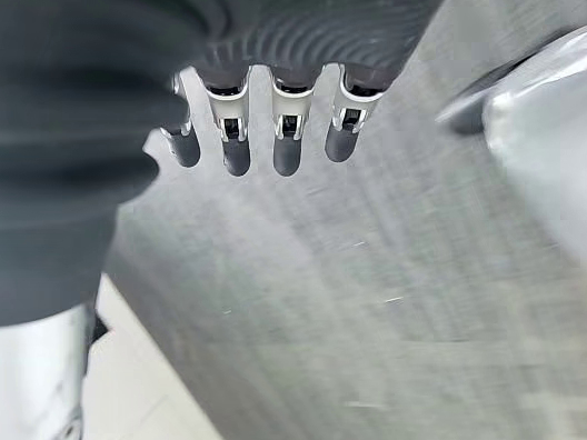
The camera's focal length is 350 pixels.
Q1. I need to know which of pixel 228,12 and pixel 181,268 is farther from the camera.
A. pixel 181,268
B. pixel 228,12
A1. A

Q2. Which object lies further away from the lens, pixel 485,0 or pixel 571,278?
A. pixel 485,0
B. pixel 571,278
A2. B

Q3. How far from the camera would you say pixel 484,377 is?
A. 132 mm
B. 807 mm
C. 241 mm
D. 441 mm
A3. B

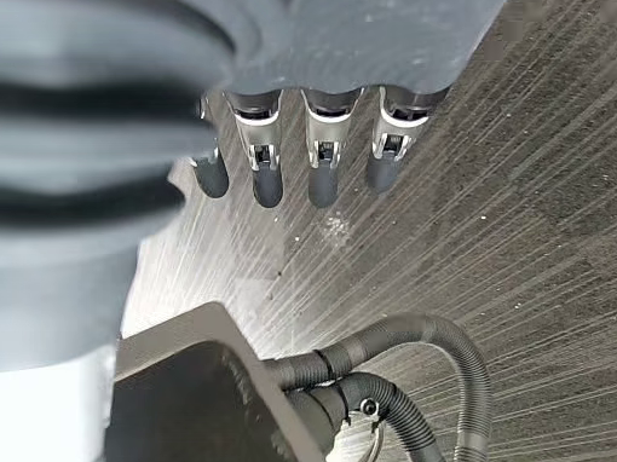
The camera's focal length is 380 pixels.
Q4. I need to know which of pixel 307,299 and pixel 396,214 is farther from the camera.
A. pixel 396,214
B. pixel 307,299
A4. B

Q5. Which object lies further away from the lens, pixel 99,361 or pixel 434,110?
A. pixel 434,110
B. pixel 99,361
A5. A

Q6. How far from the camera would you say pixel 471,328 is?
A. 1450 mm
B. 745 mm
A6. B

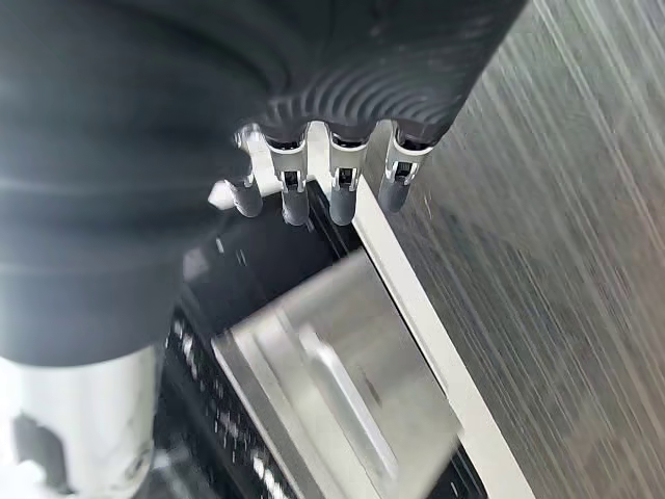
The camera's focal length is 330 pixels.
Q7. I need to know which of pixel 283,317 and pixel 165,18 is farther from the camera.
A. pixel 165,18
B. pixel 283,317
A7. B

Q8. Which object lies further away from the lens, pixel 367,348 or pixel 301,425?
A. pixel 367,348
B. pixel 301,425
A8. A

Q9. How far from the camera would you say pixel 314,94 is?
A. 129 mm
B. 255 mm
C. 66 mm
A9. C

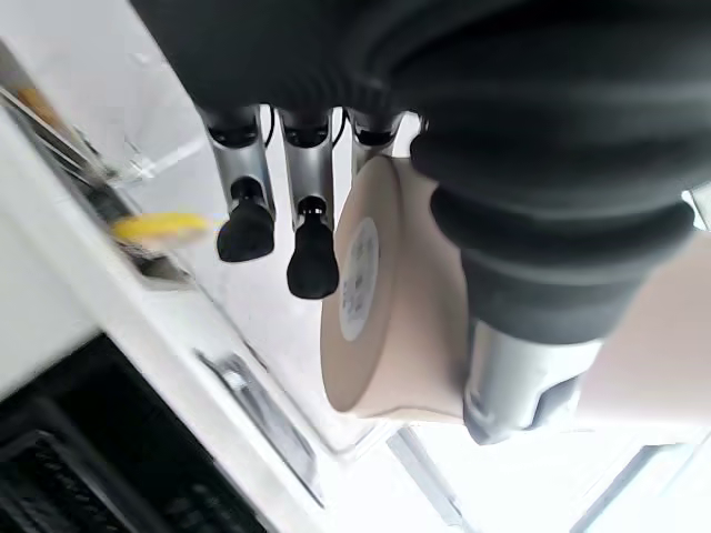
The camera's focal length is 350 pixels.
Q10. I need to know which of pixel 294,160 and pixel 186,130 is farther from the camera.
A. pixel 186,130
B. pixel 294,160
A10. A

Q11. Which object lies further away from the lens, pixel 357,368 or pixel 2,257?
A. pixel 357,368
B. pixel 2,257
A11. B

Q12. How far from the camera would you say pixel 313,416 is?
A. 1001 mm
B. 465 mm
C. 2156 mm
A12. A

